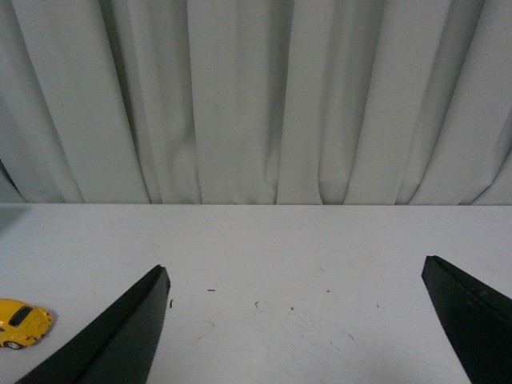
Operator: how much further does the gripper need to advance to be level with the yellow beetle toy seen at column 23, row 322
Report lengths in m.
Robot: 0.151 m.
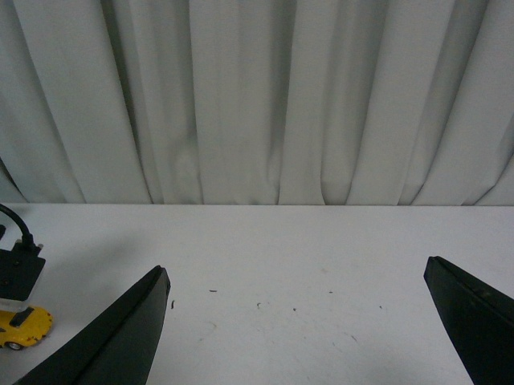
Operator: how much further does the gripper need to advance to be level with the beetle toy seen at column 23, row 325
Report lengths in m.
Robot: 0.150 m.
